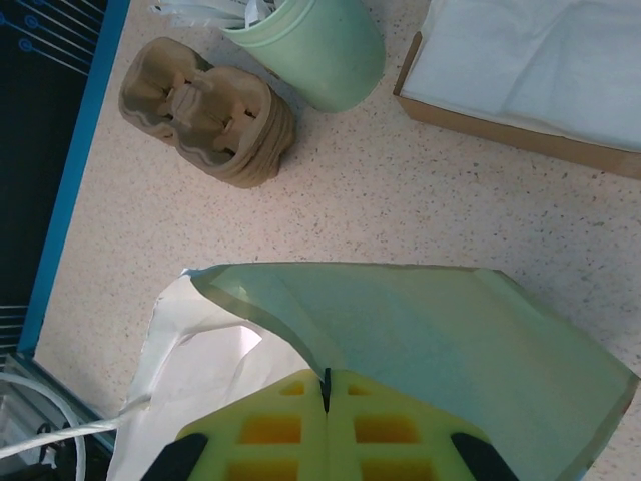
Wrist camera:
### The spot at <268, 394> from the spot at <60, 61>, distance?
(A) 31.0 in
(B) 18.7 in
(A)

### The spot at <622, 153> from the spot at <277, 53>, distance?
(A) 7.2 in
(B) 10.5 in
(B)

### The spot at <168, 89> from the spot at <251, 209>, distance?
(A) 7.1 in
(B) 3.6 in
(A)

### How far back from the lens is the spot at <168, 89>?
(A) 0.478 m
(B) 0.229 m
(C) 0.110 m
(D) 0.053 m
(A)

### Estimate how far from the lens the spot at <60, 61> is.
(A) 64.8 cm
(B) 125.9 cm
(A)

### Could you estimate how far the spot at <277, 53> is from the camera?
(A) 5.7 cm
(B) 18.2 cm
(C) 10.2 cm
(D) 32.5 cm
(D)

